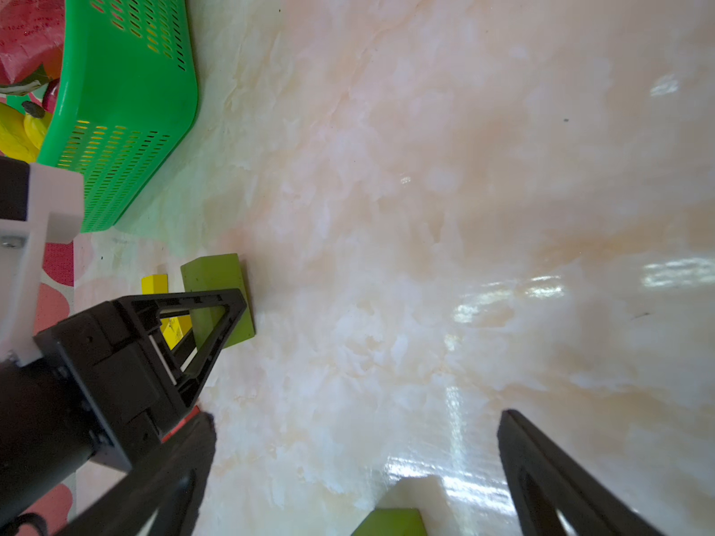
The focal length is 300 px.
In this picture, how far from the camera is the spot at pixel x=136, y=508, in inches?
2.5
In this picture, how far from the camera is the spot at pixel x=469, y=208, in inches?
5.4
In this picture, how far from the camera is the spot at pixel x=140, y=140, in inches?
10.6
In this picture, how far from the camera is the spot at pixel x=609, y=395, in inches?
4.3
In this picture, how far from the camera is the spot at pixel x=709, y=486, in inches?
3.8
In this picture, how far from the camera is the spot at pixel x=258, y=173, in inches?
9.0
